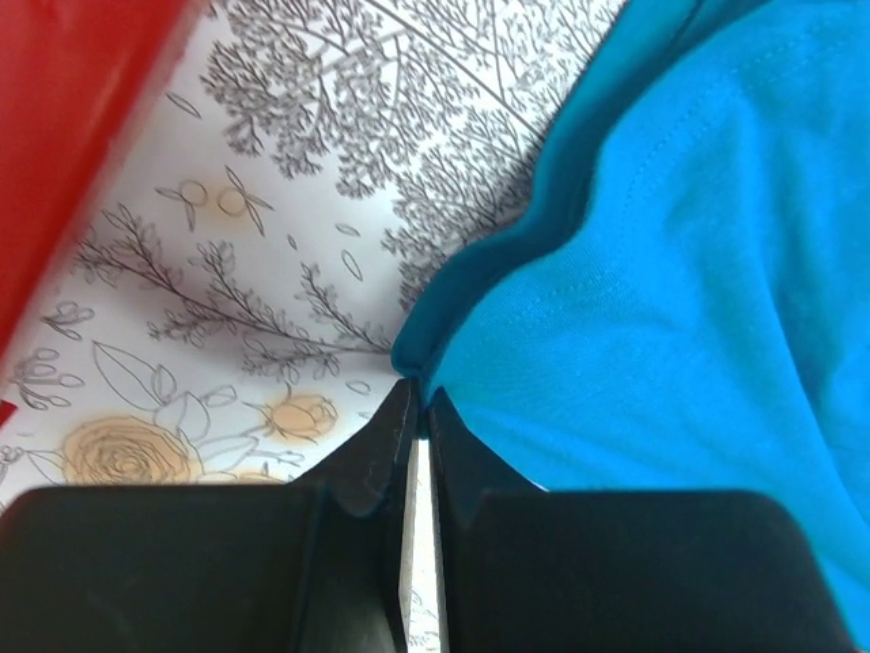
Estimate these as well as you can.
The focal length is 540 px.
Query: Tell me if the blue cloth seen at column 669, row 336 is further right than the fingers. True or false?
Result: True.
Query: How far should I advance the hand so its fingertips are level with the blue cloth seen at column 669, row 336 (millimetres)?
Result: 17 millimetres.
